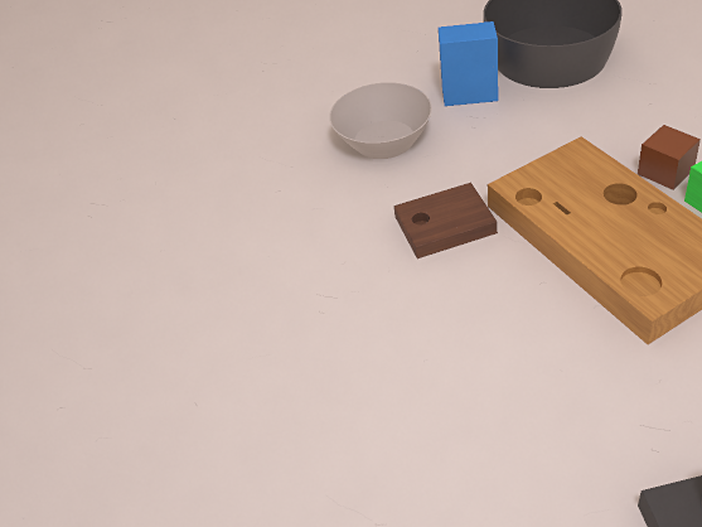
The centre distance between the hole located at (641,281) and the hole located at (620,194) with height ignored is 0.10 m.
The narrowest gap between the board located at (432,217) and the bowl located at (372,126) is 0.06 m.
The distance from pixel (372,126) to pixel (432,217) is 0.16 m.
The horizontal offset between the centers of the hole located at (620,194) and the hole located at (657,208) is 0.03 m.
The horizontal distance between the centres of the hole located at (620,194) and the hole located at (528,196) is 0.07 m.
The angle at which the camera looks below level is 45 deg.
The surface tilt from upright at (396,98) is 30 deg.
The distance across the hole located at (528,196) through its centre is 0.02 m.
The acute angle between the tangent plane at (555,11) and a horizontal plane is 76 deg.
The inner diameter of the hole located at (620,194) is 0.03 m.
